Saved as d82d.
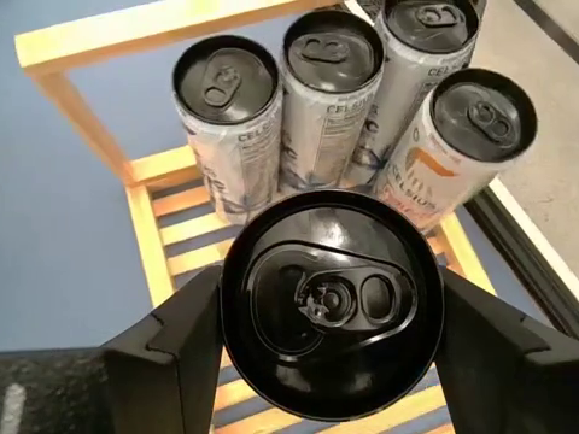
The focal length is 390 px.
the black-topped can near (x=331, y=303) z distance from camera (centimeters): 9.3
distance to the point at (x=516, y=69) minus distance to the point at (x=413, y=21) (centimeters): 122.4
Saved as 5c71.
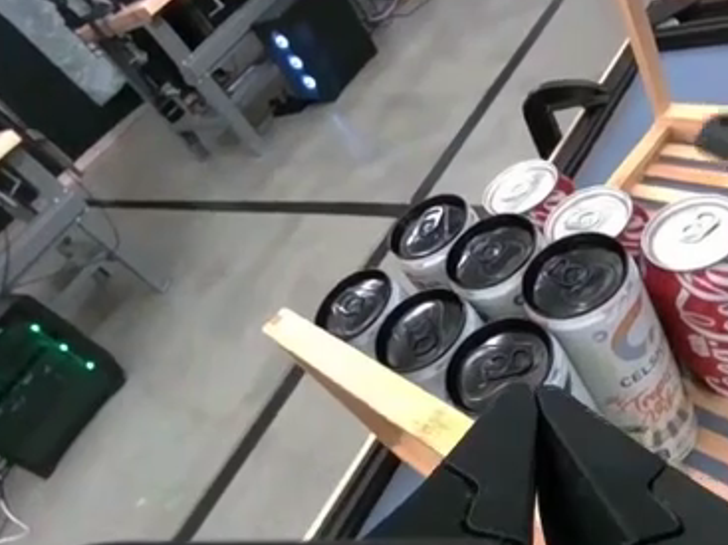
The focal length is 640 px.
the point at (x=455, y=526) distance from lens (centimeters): 5.9
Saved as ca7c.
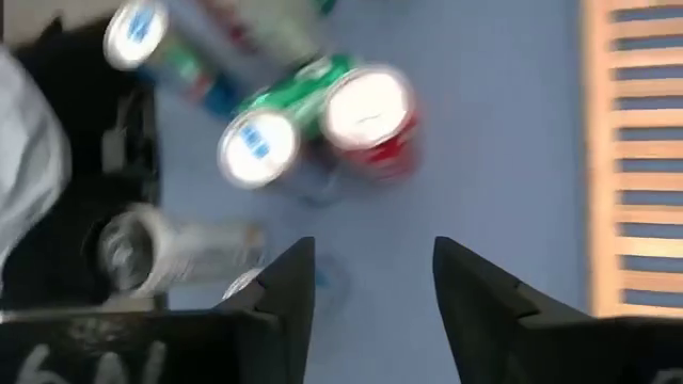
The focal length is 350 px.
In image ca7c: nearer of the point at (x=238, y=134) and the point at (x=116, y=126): point at (x=238, y=134)
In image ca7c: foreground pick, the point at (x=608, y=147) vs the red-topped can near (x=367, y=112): red-topped can near (x=367, y=112)
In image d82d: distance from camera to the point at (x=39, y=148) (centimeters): 35.3
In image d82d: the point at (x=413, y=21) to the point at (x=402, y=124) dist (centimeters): 6.5
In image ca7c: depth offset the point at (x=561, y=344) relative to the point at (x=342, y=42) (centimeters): -31.3
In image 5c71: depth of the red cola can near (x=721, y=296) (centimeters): 30.3
